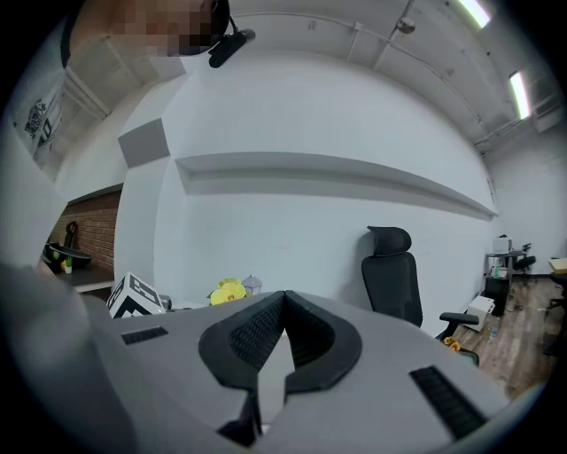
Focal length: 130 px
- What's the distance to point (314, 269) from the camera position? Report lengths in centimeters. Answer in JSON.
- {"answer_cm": 67.1}
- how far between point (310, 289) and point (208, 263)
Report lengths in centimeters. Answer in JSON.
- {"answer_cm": 55.4}
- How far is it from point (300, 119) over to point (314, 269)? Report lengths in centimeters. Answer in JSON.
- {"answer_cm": 81.0}
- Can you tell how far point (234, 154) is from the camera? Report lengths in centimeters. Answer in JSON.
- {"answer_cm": 57.5}
